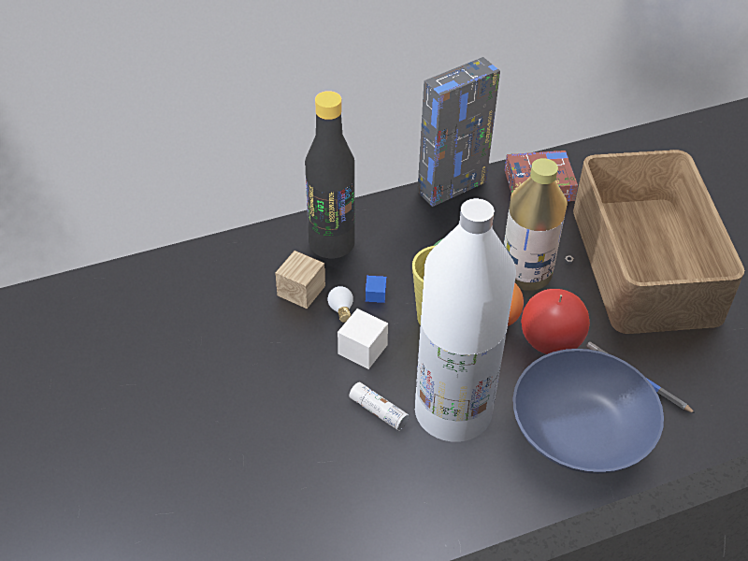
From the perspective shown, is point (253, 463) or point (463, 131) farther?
point (463, 131)

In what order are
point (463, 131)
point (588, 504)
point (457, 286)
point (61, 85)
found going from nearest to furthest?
point (457, 286)
point (588, 504)
point (463, 131)
point (61, 85)

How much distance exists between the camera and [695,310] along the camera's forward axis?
1.231m

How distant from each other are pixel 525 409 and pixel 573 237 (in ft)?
0.993

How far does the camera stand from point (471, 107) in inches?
51.40

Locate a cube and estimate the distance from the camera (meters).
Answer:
(300, 279), 1.246 meters

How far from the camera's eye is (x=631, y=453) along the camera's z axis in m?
1.117

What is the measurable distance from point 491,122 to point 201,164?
45.41 inches

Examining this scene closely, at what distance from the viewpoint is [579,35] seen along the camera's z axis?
2.727 meters

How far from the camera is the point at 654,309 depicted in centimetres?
122.1

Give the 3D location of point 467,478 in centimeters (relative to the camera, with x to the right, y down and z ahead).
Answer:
(10.0, 21.2, 111.2)

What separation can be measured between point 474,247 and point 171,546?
1.428ft

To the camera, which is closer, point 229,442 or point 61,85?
point 229,442

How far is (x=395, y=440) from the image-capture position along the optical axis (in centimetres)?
114.3

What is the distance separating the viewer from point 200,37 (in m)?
2.696

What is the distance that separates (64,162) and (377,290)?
1.334 m

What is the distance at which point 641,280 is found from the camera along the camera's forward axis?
1.306 m

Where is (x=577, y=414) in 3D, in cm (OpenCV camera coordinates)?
(22.8, 15.1, 116.5)
